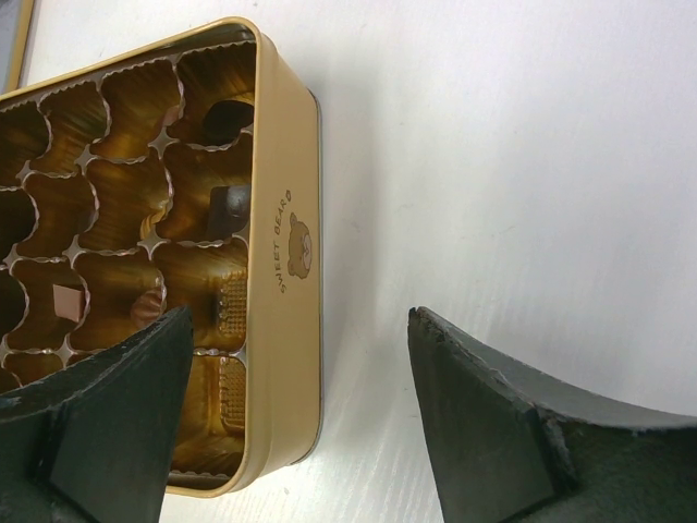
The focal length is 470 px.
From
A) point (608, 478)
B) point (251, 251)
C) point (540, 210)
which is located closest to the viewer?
point (608, 478)

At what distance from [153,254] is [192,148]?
1.96 inches

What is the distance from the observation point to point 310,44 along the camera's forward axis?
247mm

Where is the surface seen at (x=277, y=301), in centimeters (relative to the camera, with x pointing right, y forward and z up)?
(-2.9, 18.5, -1.6)

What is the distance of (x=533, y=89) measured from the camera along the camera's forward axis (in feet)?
0.68

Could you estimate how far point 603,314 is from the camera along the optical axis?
0.600 ft

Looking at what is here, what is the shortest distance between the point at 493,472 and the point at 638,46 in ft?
0.61

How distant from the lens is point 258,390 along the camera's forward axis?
0.17 metres

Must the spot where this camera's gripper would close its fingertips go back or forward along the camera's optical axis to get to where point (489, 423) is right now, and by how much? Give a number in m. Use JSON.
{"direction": "back", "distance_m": 0.061}

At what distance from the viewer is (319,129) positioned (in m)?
0.24

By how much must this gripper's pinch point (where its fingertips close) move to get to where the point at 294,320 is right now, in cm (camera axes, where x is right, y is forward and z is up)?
(-0.7, 4.8, -0.8)

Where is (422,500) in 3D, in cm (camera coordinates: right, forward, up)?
(2.9, 19.0, -9.5)

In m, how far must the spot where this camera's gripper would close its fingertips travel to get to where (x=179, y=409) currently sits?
0.04

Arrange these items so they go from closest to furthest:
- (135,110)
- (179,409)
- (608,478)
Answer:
(608,478), (179,409), (135,110)

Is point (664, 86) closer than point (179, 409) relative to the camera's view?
No

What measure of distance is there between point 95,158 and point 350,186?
12.2 centimetres

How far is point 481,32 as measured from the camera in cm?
21.8

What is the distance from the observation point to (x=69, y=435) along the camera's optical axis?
66 millimetres

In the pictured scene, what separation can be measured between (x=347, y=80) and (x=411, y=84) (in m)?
0.03

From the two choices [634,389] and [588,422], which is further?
[634,389]

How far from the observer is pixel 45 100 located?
23.2 centimetres

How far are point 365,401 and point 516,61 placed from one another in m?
0.16

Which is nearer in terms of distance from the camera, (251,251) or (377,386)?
(251,251)

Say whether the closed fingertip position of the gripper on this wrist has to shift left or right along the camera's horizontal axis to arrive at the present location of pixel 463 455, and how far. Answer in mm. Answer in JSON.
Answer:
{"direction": "right", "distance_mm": 40}

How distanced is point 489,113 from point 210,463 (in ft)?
0.62

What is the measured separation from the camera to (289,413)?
0.607 ft

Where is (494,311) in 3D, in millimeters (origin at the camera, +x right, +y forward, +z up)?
(58, 195, -20)
